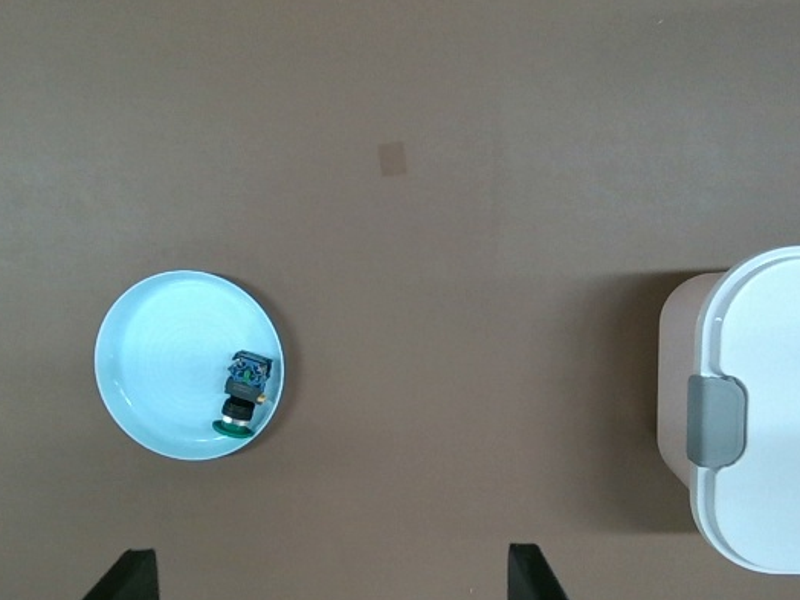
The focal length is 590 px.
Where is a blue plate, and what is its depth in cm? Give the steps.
Location: (171, 335)
Edge pixels: (95, 365), (283, 365)
Apparent size = 283 - 95 = 188 px
Actual size ~ 18.4 cm
Distance = focal length * actual size / apparent size = 590 * 18.4 / 188 = 57.7 cm
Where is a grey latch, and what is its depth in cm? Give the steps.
Location: (716, 399)
Edge pixels: (716, 377), (716, 467)
Apparent size = 467 - 377 = 90 px
Actual size ~ 6.4 cm
Distance = focal length * actual size / apparent size = 590 * 6.4 / 90 = 42.0 cm
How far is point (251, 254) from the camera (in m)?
0.566
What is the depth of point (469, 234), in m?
0.552
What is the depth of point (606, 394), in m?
0.563
